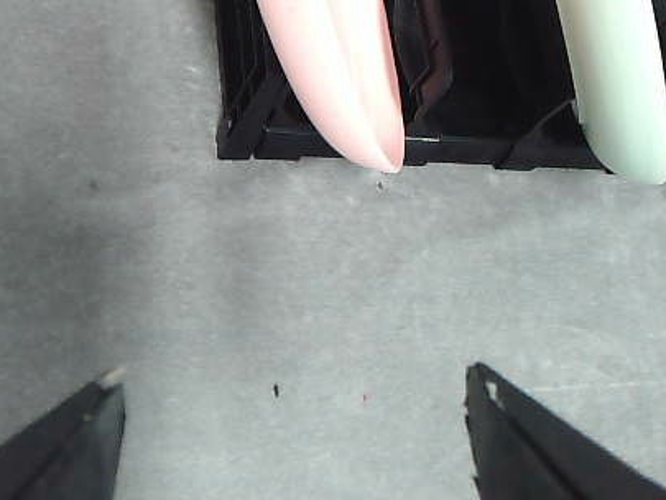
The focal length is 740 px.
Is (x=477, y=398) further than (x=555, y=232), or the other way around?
(x=555, y=232)

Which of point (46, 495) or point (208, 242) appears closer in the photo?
point (46, 495)

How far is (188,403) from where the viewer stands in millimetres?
319

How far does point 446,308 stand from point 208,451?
13.9 cm

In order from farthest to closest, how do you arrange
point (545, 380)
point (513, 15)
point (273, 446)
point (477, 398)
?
point (513, 15) > point (545, 380) > point (273, 446) > point (477, 398)

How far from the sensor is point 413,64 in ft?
1.249

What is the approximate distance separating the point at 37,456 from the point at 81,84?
0.938 ft

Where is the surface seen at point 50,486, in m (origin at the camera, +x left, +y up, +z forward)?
(0.035, -0.029, 0.092)

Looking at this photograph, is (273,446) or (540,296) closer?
(273,446)

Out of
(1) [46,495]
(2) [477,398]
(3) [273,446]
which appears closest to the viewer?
(1) [46,495]

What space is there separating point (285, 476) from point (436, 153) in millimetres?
181

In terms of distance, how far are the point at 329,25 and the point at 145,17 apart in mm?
158

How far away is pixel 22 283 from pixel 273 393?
11.8 centimetres

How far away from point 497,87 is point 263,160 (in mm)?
143

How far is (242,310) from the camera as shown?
341 millimetres

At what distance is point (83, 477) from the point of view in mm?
102

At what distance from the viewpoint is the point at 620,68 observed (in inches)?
11.91

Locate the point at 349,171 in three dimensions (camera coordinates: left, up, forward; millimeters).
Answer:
(-9, 41, 387)

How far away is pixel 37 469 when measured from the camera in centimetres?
9.0

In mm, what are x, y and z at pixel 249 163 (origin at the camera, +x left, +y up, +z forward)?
(42, 43, 367)

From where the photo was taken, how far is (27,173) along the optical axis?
1.059 ft

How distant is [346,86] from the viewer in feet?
0.852

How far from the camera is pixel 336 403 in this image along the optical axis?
0.344 metres
